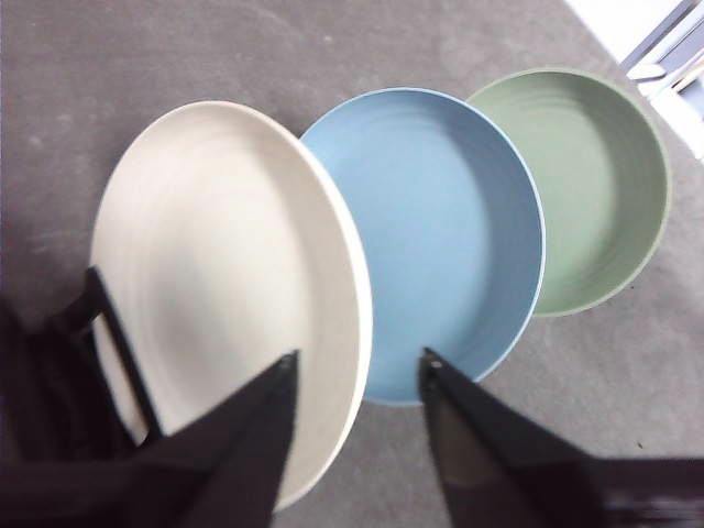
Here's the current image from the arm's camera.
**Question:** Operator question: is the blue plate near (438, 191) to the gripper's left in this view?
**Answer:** No.

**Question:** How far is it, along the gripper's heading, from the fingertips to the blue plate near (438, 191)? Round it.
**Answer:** 0.21 m.

